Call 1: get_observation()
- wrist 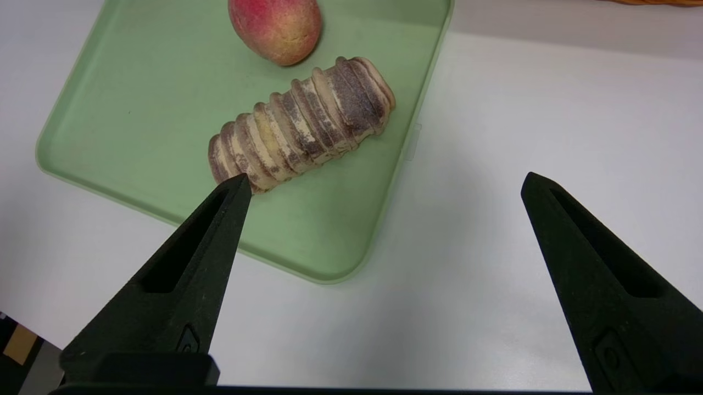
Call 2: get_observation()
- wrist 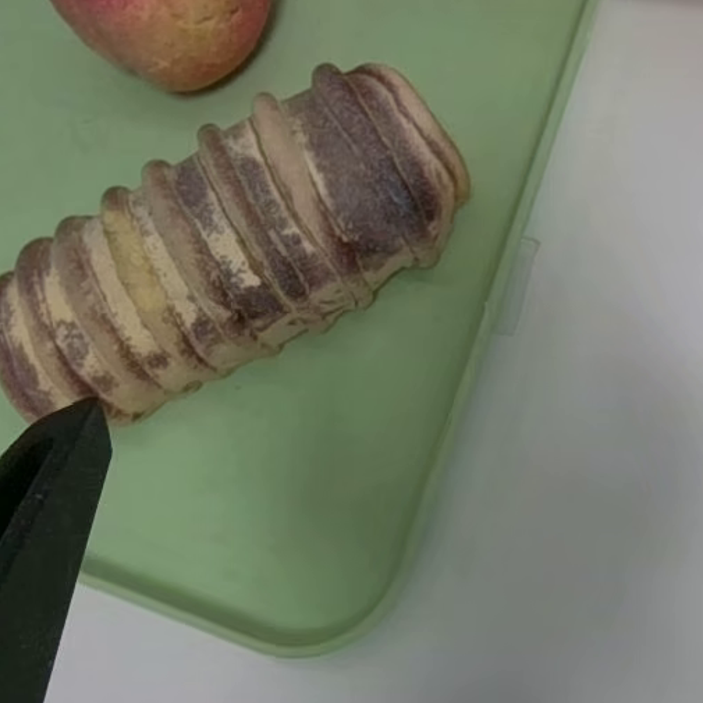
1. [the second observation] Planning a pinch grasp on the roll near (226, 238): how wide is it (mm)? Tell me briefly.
Measured across, the roll near (226, 238) comes to 64 mm.
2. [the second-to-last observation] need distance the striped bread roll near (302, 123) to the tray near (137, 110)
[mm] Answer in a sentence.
The straight-line distance between the striped bread roll near (302, 123) and the tray near (137, 110) is 211 mm.
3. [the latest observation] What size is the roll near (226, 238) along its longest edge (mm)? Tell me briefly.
At its longest, the roll near (226, 238) measures roughly 149 mm.
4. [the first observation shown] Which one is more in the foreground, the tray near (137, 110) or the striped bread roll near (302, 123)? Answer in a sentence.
When the tray near (137, 110) and the striped bread roll near (302, 123) are compared by distance to the camera, the closer is the striped bread roll.
